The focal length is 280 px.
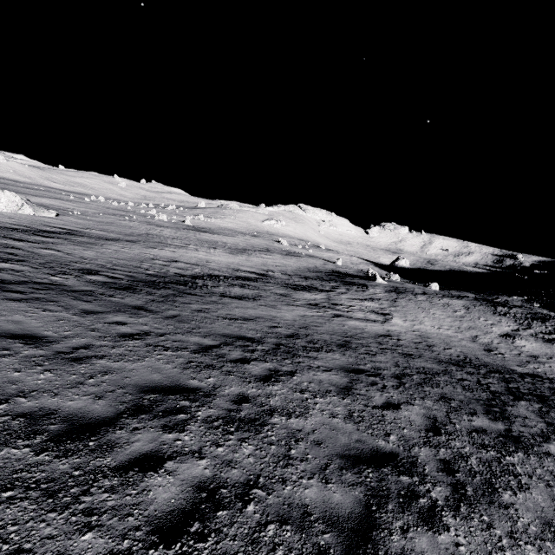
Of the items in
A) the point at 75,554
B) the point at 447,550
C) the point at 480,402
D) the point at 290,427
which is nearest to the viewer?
the point at 75,554

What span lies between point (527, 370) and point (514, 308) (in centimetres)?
1563

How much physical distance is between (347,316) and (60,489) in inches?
641

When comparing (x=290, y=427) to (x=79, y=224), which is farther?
(x=79, y=224)

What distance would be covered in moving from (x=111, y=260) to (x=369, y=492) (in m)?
19.7

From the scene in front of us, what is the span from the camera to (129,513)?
10.3 ft

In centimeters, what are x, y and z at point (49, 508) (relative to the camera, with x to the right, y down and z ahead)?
(-247, 251, 301)

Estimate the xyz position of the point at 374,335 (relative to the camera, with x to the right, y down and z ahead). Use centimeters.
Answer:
(505, 301, 1449)

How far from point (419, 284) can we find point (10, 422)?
52.7 meters

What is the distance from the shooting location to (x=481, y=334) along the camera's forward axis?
18781 millimetres

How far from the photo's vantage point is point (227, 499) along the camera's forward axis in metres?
3.58

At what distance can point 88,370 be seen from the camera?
579cm

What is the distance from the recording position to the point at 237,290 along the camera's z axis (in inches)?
714

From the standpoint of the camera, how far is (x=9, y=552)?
2.57 m

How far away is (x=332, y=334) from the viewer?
42.4 feet

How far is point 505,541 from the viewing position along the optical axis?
385 cm

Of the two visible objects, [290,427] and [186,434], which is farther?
[290,427]

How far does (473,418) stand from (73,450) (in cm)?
890

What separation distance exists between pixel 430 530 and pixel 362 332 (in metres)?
11.0

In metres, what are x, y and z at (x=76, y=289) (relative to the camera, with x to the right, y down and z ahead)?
(-8.21, 0.48, 11.34)

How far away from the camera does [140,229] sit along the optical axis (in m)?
40.1

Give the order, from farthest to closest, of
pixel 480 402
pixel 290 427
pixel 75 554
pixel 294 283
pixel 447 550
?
1. pixel 294 283
2. pixel 480 402
3. pixel 290 427
4. pixel 447 550
5. pixel 75 554

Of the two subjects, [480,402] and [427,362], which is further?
[427,362]
